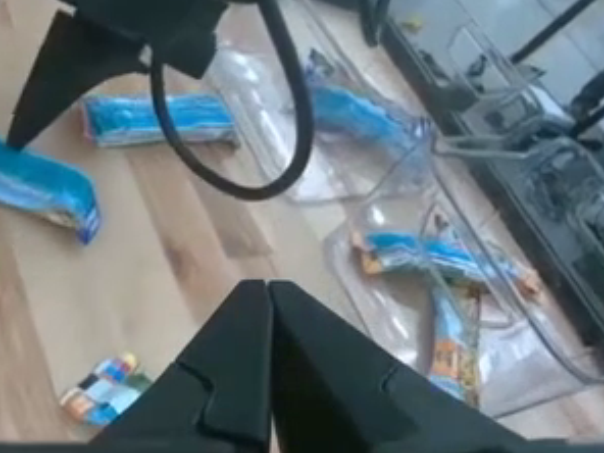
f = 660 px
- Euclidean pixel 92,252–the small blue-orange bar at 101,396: 0.08 m
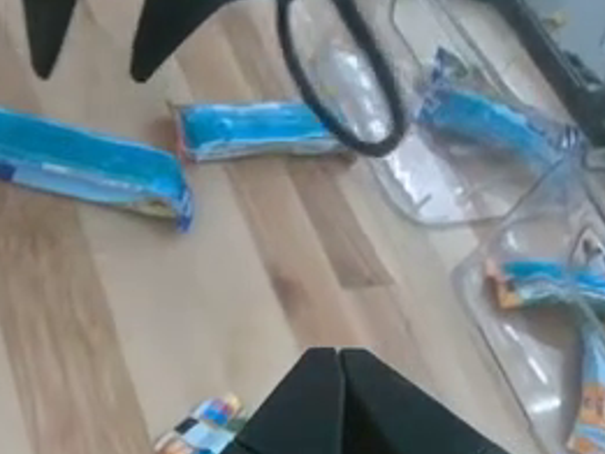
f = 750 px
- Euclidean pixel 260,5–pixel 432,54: 0.15 m
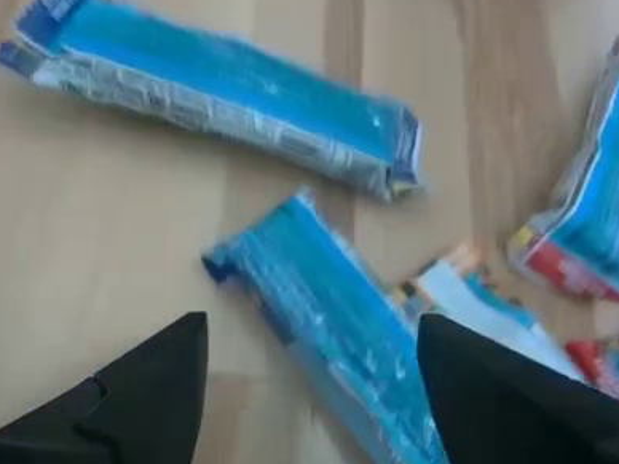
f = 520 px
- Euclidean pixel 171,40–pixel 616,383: 0.17 m
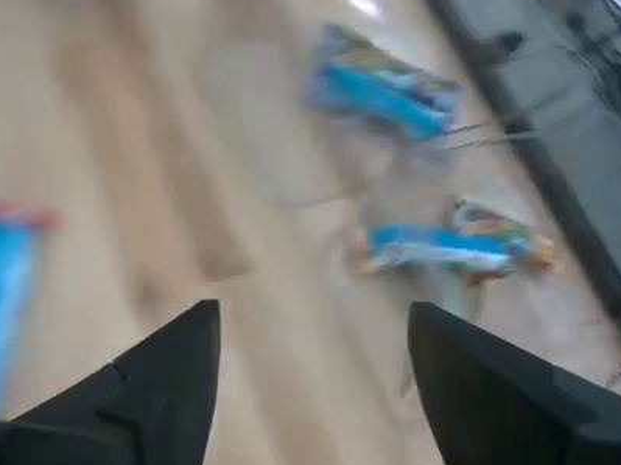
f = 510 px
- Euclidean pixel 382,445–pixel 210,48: 0.31 m
